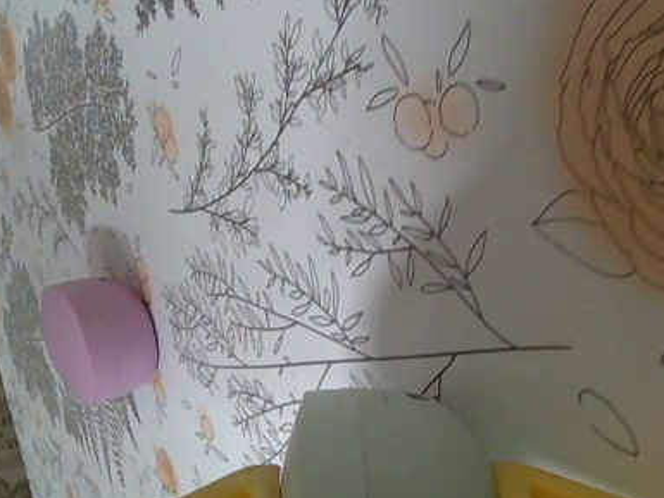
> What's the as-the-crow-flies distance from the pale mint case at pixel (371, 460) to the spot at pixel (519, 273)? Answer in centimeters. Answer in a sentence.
The direct distance between the pale mint case at pixel (371, 460) and the spot at pixel (519, 273) works out to 3.6 cm.
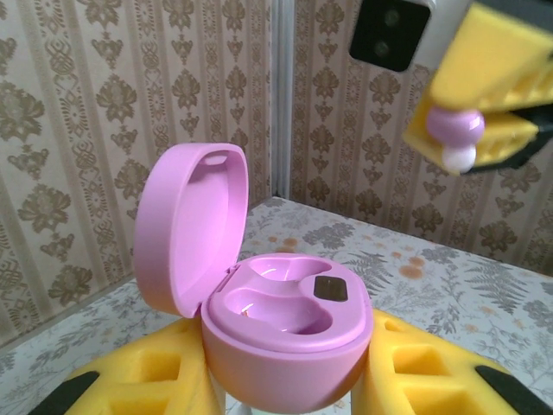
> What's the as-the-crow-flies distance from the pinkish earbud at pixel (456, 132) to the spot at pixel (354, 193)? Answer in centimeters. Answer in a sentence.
The direct distance between the pinkish earbud at pixel (456, 132) and the spot at pixel (354, 193) works out to 73.3 cm.
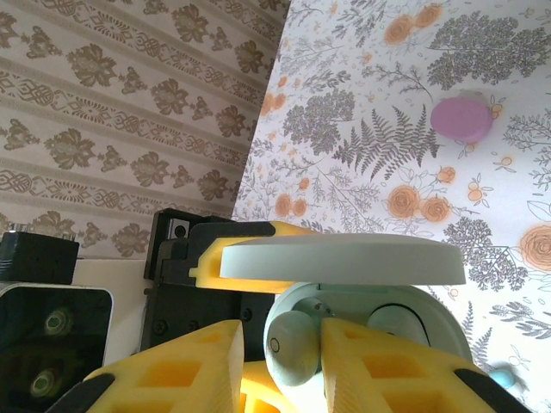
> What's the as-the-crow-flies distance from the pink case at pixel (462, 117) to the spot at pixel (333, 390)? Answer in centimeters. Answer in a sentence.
The direct distance between the pink case at pixel (462, 117) and the spot at pixel (333, 390) works out to 34.6 cm.
